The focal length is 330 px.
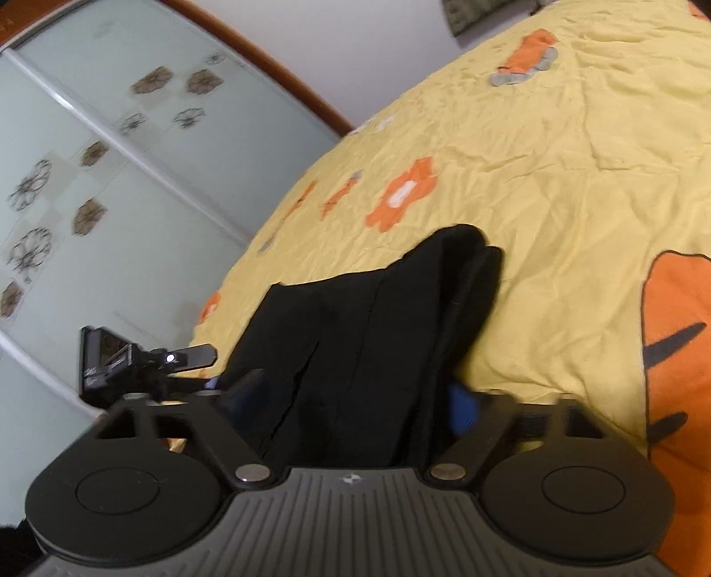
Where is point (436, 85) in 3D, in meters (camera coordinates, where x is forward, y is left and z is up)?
(0.498, -0.148, 0.386)

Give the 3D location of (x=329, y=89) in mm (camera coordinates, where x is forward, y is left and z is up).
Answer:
(1386, 125, 1023)

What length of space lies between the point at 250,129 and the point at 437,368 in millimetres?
1441

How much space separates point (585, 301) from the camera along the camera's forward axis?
0.11 m

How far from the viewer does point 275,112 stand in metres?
1.35

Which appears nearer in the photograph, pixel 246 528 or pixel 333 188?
pixel 246 528

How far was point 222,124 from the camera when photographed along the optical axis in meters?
1.17

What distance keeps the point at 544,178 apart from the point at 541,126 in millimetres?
66

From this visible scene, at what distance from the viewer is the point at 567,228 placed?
136 millimetres

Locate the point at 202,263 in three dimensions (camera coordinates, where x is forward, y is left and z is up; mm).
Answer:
(1041, 520, 118)

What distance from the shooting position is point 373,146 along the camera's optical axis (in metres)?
0.53

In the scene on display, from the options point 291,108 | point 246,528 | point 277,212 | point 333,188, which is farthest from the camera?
point 291,108

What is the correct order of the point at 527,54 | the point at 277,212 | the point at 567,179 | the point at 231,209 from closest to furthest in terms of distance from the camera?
1. the point at 567,179
2. the point at 527,54
3. the point at 277,212
4. the point at 231,209

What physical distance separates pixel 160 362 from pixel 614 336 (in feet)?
0.98

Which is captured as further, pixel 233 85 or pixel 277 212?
pixel 233 85

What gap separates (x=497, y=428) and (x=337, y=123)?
5.633 ft

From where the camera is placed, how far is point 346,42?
44.68 inches

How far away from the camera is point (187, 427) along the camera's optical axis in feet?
0.24

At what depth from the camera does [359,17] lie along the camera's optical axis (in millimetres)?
1005

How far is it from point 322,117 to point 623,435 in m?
1.74

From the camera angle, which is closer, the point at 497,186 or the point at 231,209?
the point at 497,186

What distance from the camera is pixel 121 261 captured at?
0.87 meters

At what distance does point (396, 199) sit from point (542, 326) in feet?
0.74
